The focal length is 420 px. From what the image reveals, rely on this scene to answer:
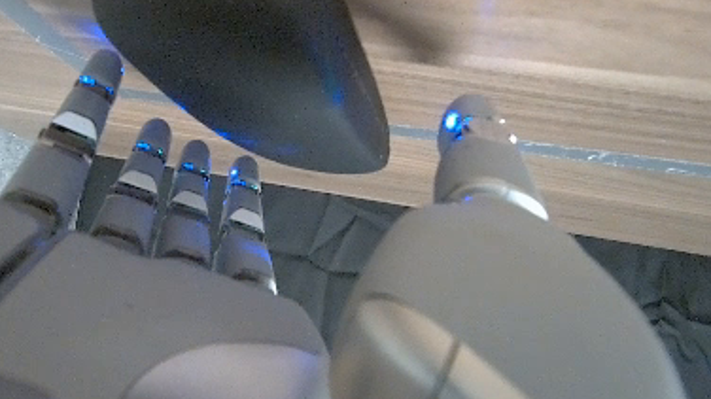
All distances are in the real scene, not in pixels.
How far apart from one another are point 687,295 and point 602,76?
55.8 cm

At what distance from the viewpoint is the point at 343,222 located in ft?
1.888

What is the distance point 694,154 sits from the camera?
9.10 inches

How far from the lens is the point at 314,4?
105mm

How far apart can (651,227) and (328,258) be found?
1.072 feet

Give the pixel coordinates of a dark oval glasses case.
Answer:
(241, 38)

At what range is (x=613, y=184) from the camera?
298mm

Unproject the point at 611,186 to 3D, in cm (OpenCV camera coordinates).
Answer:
(15.4, -1.0, 30.3)

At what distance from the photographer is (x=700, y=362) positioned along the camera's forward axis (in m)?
0.618

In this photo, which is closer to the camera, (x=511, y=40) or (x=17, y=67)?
(x=511, y=40)

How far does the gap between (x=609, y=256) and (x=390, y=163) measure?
0.402 metres

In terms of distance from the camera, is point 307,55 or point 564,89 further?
point 564,89

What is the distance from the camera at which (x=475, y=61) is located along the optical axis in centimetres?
16.0

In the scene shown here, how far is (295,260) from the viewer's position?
57.4 cm

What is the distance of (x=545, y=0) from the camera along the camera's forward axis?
4.85 inches

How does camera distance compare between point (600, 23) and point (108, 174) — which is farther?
point (108, 174)

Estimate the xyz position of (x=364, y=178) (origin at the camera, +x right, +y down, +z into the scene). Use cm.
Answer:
(0.4, -1.8, 38.2)

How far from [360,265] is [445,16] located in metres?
0.468
